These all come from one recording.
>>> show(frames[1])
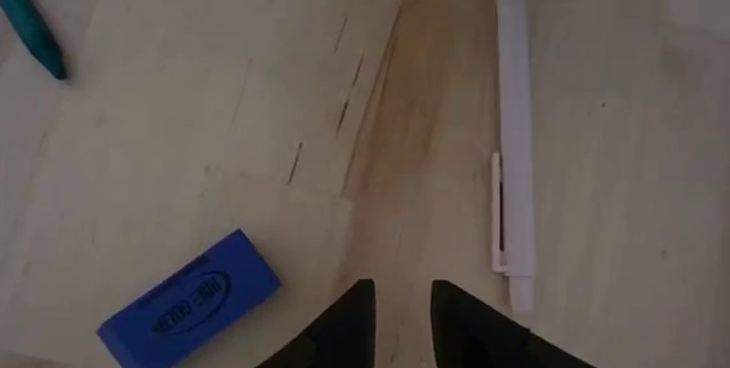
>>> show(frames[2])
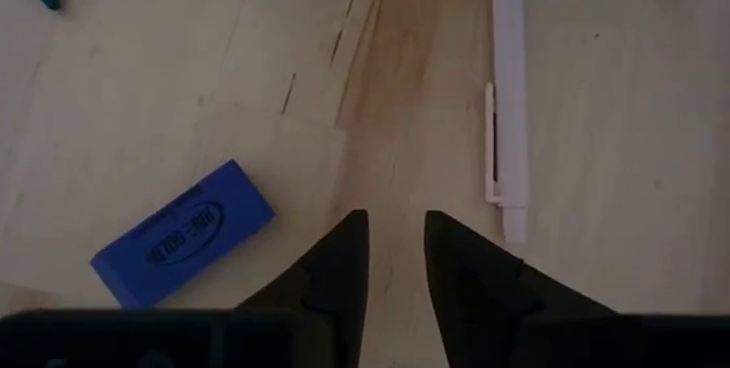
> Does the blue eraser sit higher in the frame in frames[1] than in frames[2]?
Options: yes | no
no
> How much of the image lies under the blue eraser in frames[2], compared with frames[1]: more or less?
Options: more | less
more
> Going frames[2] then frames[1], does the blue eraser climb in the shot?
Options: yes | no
no
